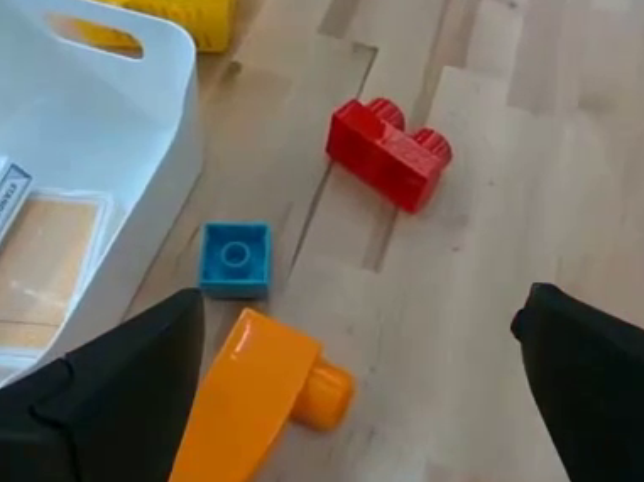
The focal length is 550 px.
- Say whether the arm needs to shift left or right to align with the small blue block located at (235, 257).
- left
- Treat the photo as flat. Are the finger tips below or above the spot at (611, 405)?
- above
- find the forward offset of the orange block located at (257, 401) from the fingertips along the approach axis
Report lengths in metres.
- about 0.08 m
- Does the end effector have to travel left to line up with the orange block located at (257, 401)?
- yes
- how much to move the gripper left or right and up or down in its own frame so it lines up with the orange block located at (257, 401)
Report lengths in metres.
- 0.03 m left and 0.09 m down
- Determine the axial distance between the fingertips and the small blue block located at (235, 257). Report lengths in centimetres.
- about 15 cm
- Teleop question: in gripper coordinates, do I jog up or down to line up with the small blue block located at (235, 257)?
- down
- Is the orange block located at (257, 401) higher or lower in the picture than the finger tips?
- lower
